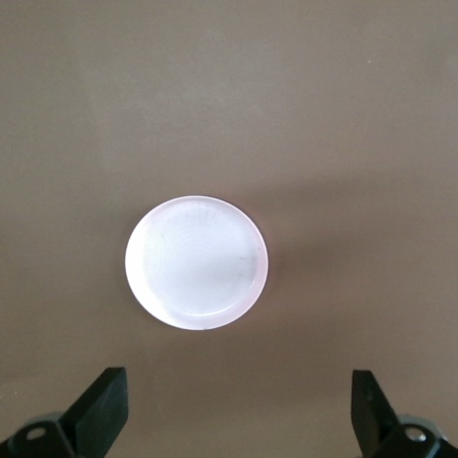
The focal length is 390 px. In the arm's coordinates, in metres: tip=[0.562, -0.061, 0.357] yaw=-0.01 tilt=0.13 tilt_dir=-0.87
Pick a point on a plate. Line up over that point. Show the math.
Plate: pixel (197, 260)
Where the gripper would land: (235, 227)
Gap right in the picture ≈ -0.052 m
Gap up in the picture ≈ -0.044 m
Picture right, in the arm's axes = (cos(yaw), sin(yaw)) = (cos(-0.01), sin(-0.01)) = (1.000, -0.010)
Picture up, in the arm's axes = (-sin(yaw), cos(yaw)) = (0.010, 1.000)
Move = gap right · picture right + gap up · picture up = -0.052 · (1.000, -0.010) + (-0.044) · (0.010, 1.000) = (-0.052, -0.043) m
New position = tip + move = (0.562, -0.061) + (-0.052, -0.043) = (0.510, -0.104) m
Distance to move = √((-0.052)² + (-0.043)²) = 0.067 m
Lined up before the move (within 0.02 m)? 0.067 ≥ 0.02, so no
